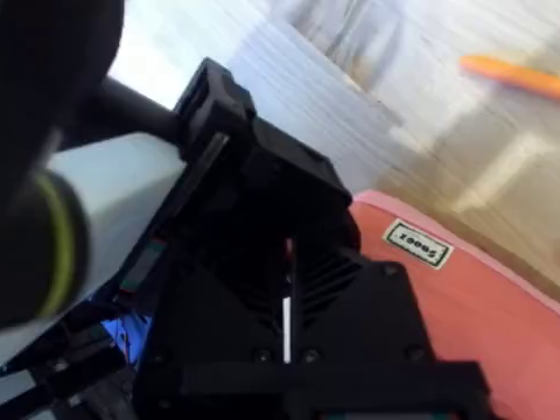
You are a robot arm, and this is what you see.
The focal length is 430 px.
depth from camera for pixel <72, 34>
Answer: 10.0 cm.
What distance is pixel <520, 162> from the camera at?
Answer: 25.0 cm.
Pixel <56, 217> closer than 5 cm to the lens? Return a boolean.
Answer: False
